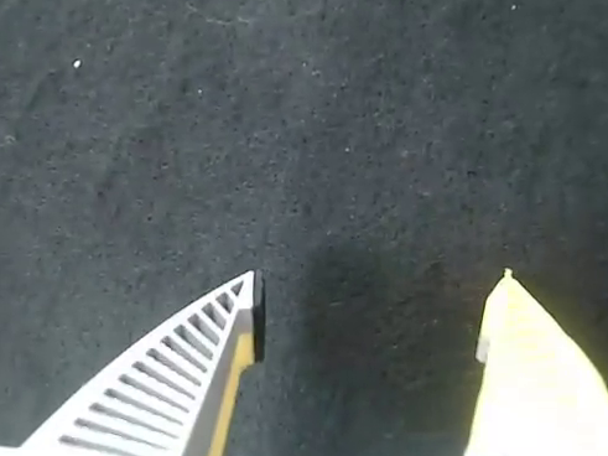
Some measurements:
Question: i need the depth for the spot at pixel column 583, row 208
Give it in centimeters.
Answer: approx. 12.3 cm

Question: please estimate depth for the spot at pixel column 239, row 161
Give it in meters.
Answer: approx. 0.142 m

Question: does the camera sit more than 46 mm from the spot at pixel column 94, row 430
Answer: yes

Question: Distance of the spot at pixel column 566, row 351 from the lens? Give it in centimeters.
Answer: approx. 9.6 cm

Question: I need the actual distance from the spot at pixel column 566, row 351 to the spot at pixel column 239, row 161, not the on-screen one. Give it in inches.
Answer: approx. 3.3 in

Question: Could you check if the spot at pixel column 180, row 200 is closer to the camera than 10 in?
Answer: yes

